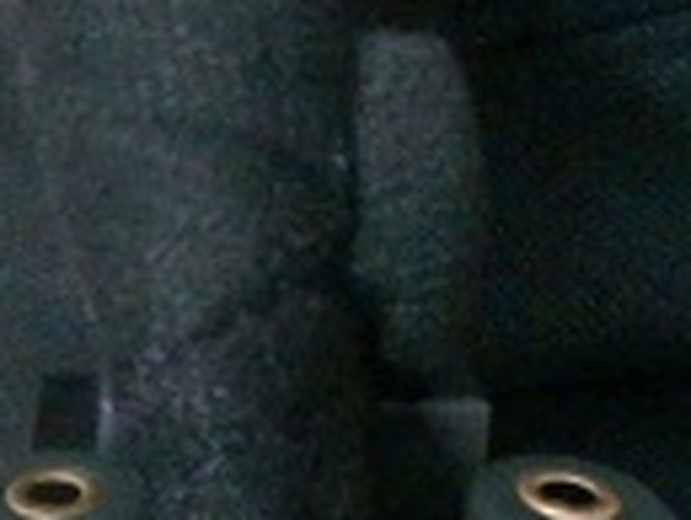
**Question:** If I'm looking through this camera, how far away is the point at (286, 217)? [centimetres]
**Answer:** I'd estimate 8.5 centimetres.

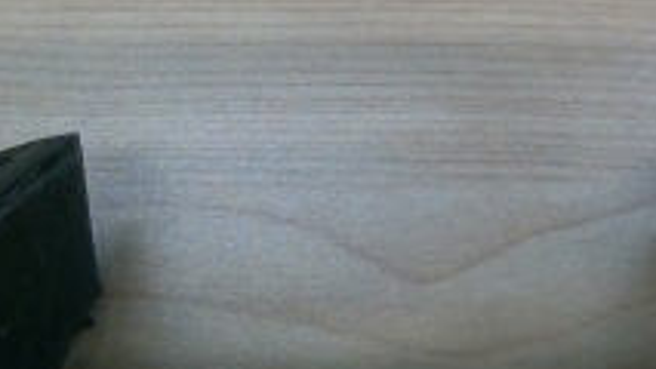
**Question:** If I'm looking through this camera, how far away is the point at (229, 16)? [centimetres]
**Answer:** I'd estimate 11.9 centimetres.

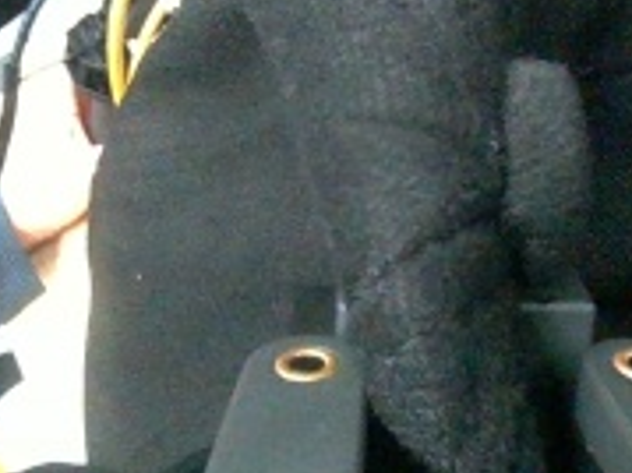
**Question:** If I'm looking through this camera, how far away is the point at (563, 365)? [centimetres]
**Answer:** I'd estimate 8.4 centimetres.

